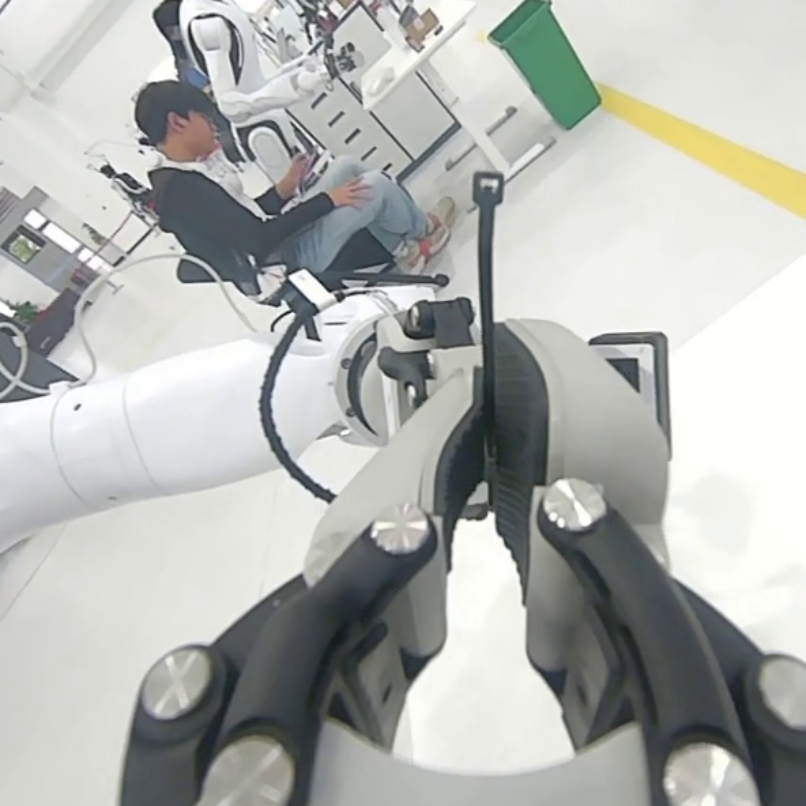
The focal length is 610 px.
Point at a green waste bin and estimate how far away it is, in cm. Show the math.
Position in the image: (533, 40)
Endpoints: (512, 13), (592, 111)
Span in pixels = √((592 - 512)² + (111 - 13)²) = 127 px
Physical span ≈ 48.9 cm
Distance from the camera = focal length × physical span / span in pixels = 610 × 48.9 / 127 = 234.9 cm
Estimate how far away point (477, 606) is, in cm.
44.9
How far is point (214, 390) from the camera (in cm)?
36.1
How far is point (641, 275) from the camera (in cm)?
166.7
